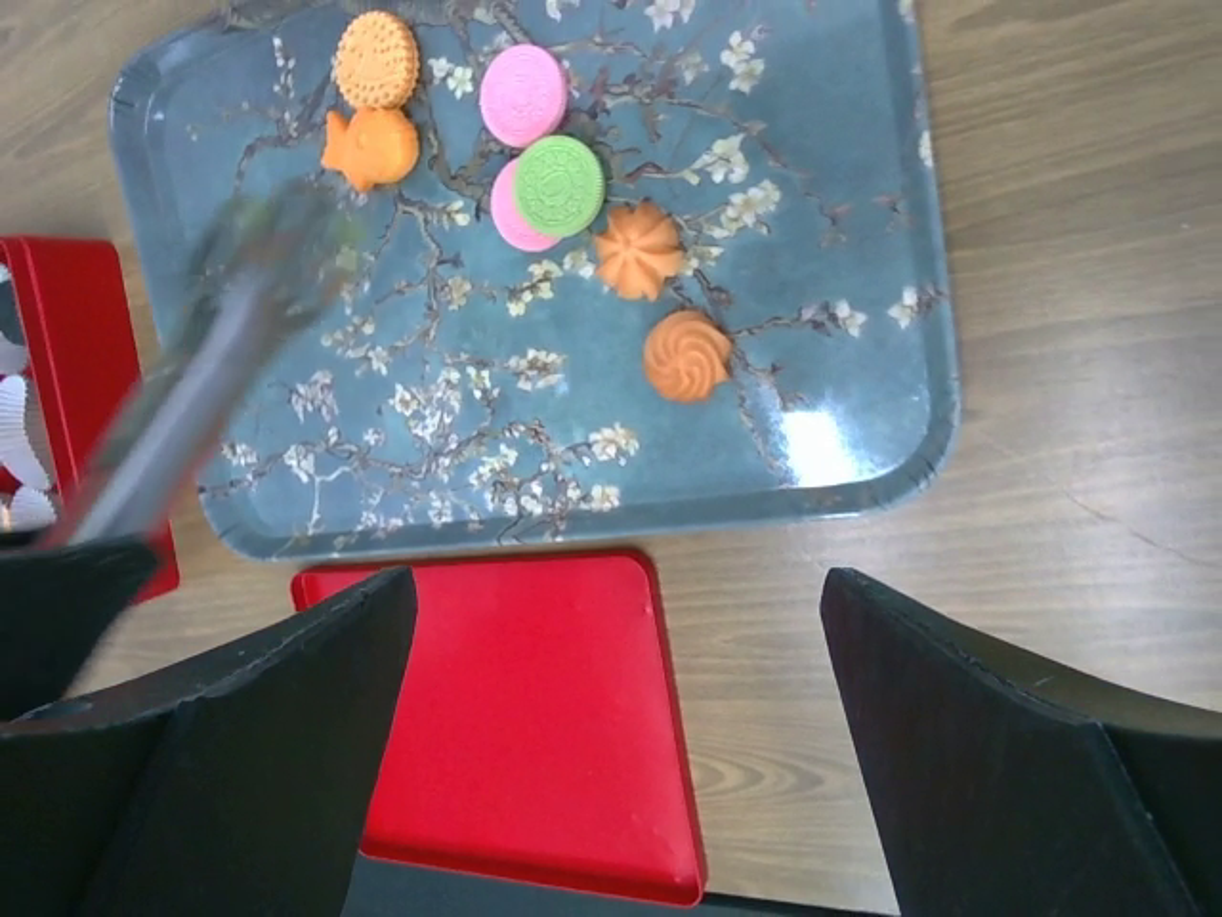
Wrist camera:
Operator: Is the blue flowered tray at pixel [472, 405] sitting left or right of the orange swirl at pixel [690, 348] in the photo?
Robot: left
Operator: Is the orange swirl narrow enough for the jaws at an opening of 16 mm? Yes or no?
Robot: No
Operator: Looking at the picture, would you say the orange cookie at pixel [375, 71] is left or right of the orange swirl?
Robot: left
